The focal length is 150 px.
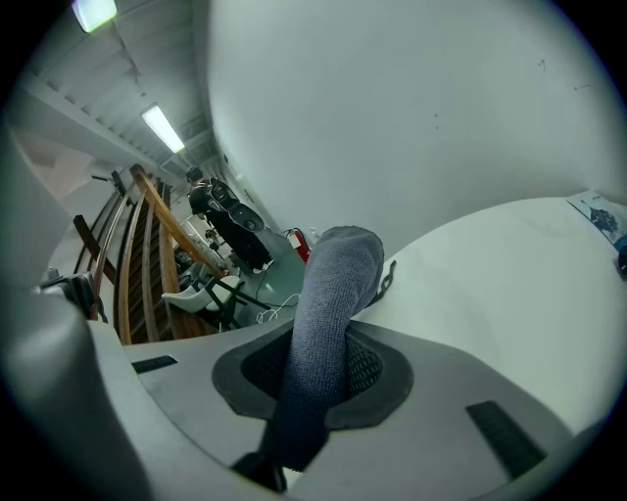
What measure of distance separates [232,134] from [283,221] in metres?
1.083

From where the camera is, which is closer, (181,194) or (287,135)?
(287,135)

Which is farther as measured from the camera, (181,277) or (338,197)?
(181,277)

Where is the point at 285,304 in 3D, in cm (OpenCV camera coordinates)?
(-28.9, 55.5, 137.7)

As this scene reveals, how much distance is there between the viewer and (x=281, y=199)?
1.249 m

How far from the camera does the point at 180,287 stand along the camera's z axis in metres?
1.204

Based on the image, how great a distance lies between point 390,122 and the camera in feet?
0.938

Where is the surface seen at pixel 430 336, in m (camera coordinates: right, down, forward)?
(0.106, 0.081, 0.104)

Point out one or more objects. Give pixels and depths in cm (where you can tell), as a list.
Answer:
- cloth [333, 294]: 8.6 cm
- tabletop [509, 284]

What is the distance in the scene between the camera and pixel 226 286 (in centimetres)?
108.6

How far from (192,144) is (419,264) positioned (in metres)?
3.435

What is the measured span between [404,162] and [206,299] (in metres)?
1.374

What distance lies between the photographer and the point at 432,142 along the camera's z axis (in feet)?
0.796

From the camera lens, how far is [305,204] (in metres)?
0.995

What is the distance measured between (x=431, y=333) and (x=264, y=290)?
186.4cm

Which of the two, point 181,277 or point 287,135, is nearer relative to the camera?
point 287,135

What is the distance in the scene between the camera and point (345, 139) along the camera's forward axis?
42.9cm

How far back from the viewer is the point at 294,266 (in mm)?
1817
